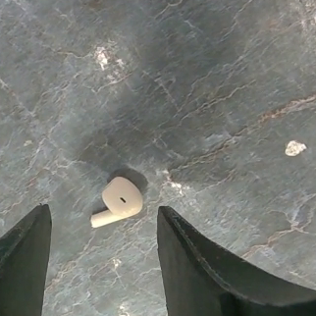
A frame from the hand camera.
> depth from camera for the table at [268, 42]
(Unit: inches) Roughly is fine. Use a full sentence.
The table at [268, 42] has a depth from the camera of 6 inches.
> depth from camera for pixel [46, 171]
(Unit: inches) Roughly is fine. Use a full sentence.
Pixel [46, 171] has a depth from the camera of 7 inches.
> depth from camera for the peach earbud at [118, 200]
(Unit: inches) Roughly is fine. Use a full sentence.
The peach earbud at [118, 200] has a depth from the camera of 6 inches.
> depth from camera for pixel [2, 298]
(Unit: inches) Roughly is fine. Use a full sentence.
Pixel [2, 298] has a depth from the camera of 3 inches.
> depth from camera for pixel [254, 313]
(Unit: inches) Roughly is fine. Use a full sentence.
Pixel [254, 313] has a depth from the camera of 2 inches.
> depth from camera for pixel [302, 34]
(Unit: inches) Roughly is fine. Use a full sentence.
Pixel [302, 34] has a depth from the camera of 5 inches.
